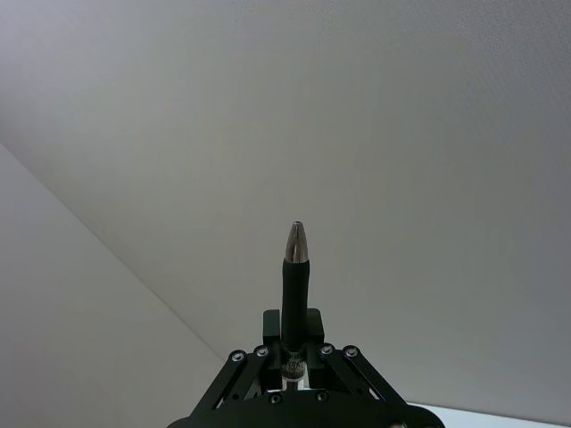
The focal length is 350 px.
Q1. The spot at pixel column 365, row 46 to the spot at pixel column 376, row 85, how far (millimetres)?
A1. 26

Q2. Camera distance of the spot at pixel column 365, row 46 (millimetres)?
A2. 230

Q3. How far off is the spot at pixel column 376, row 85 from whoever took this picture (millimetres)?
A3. 242

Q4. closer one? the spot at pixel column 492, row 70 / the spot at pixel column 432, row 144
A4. spot at pixel column 492, row 70

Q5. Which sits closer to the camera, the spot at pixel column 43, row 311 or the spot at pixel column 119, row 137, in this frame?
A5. spot at pixel column 119, row 137

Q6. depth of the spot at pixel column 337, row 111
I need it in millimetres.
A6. 269

